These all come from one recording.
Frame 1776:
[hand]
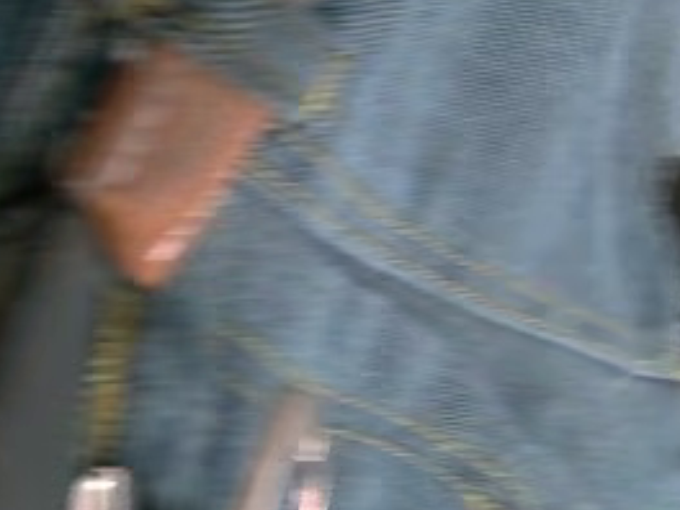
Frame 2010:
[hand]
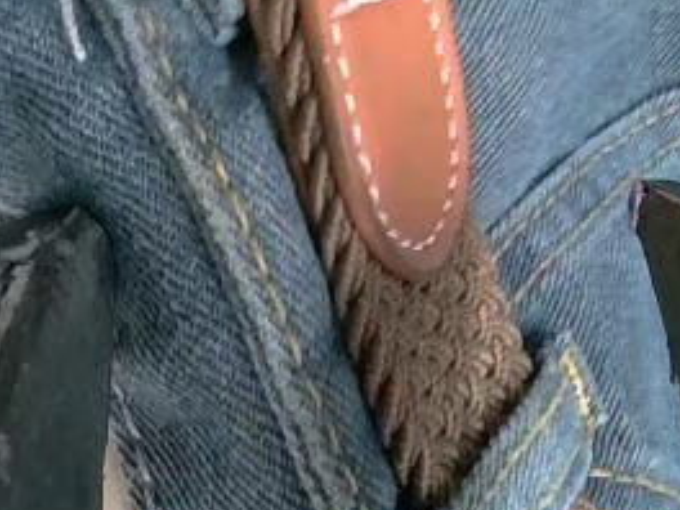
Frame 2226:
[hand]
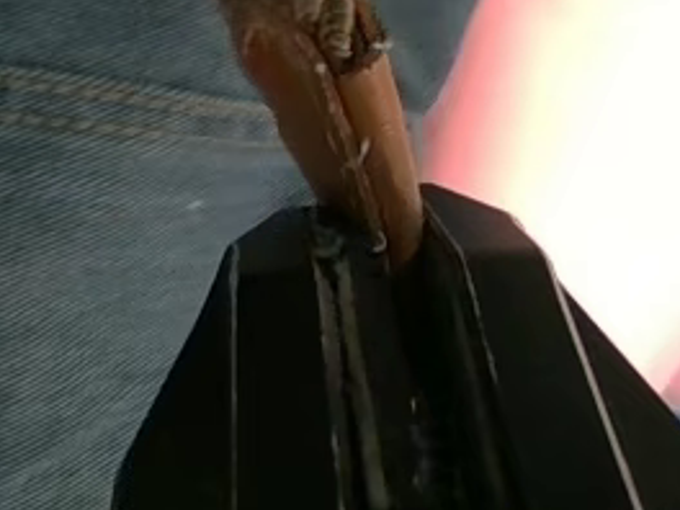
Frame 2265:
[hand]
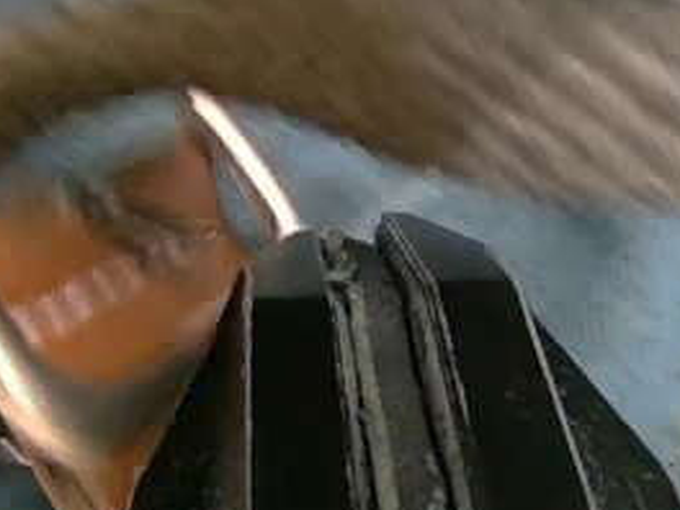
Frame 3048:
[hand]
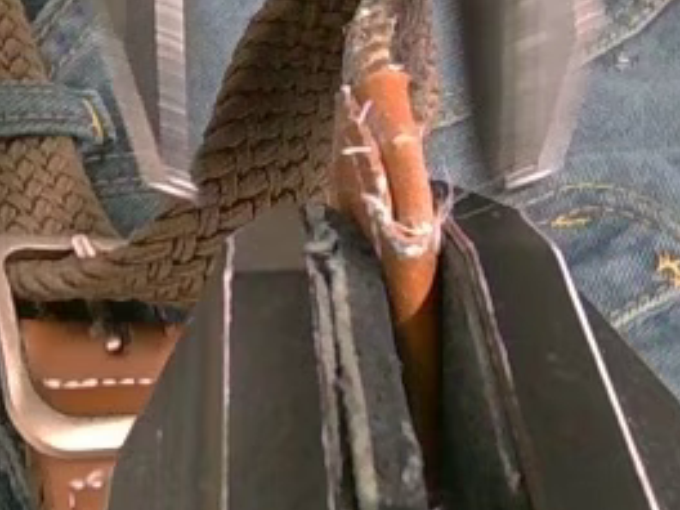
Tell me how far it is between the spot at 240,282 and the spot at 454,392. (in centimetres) 1.7 cm
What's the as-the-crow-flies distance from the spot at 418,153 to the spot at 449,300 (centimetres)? 1.3 cm
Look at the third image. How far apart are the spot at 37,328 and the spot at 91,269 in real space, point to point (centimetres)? 1.3 cm
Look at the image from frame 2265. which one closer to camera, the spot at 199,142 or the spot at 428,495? The spot at 428,495
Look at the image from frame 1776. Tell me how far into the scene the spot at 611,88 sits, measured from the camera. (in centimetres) 23.1 cm
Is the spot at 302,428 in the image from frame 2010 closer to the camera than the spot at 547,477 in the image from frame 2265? No
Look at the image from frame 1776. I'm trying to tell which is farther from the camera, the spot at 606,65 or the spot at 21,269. The spot at 606,65
